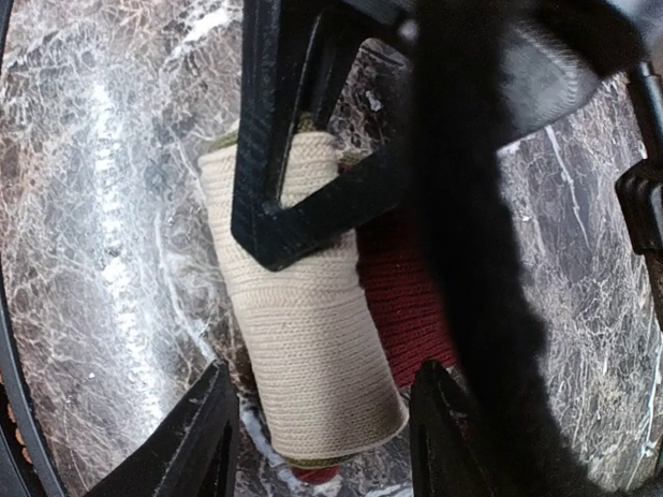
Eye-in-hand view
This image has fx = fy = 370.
How far back is the point at <599, 440> relative to the point at <90, 28>, as seen by the camera (m)? -> 0.063m
Along the viewing direction, how far away is the point at <223, 42> (m)? -> 0.109m
At what distance from the camera does the point at <6, 363> appear (m)? -> 0.087m
What's the distance from my viewpoint to the point at <41, 406> (m)? -> 0.090m
